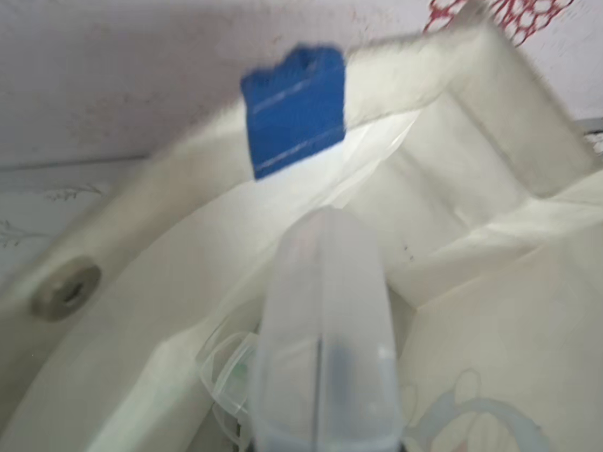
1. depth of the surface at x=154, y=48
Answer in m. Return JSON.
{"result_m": 0.26}
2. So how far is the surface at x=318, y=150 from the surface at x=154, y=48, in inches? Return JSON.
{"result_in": 8}
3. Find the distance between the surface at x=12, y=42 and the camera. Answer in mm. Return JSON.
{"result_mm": 237}
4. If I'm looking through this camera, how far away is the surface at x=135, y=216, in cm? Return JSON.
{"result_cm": 10}
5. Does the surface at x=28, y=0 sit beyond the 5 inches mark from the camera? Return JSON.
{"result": true}
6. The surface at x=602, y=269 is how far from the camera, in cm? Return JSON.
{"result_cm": 15}
